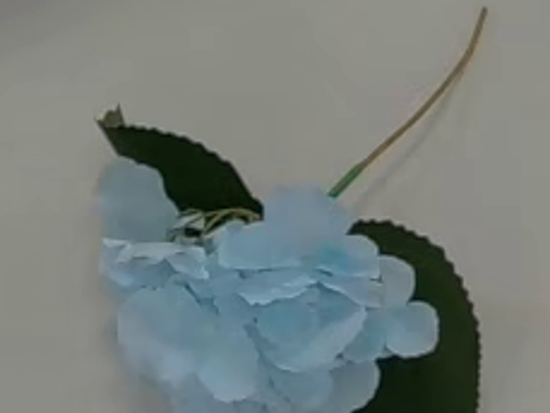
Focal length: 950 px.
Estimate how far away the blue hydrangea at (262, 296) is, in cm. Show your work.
Real span ≈ 12.1 cm
Opposite edges: (122, 301), (412, 291)
Span in the image = √((412 - 122)² + (301 - 291)²) = 290 px
Distance from the camera = focal length · real span / span in the image = 950 · 12.1 / 290 = 39.6 cm
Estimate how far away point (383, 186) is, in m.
0.486
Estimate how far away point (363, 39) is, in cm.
54.6
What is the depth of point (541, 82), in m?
0.506
